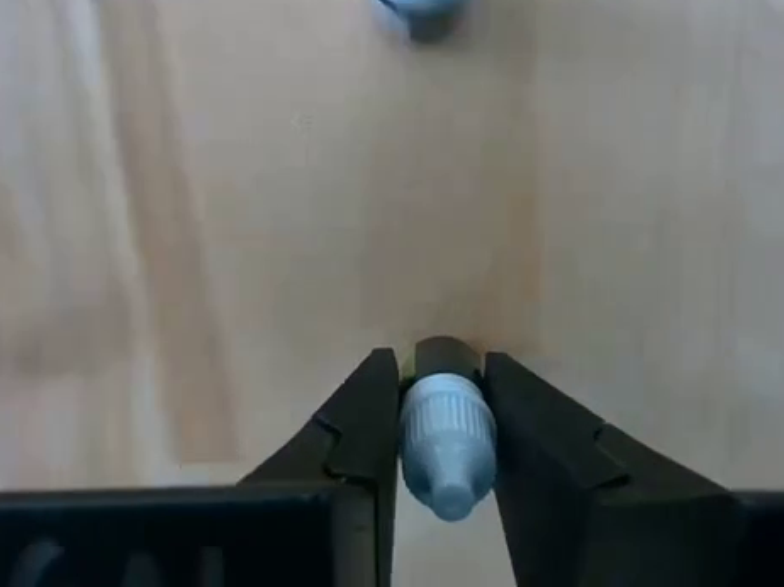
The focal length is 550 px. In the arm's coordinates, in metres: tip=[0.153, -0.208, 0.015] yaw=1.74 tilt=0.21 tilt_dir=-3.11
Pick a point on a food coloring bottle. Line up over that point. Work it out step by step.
Food coloring bottle: at (447, 438)
Where the gripper would land: (453, 383)
Offset right in the image ≈ -0.005 m
Offset up in the image ≈ 0.000 m
Image right, in the arm's axes = (cos(yaw), sin(yaw)) = (cos(1.74), sin(1.74)) = (-0.168, 0.986)
Image up, in the arm's axes = (-sin(yaw), cos(yaw)) = (-0.986, -0.168)
Move = offset right × image right + offset up × image up = -0.005 × (-0.168, 0.986) + 0.000 × (-0.986, -0.168) = (0.001, -0.005) m
Goal = tip + move = (0.153, -0.208) + (0.001, -0.005) = (0.154, -0.213) m
Length of the move = √(0.001² + (-0.005)²) = 0.005 m
Already lined up (within 0.02 m)? 0.005 < 0.02, so yes
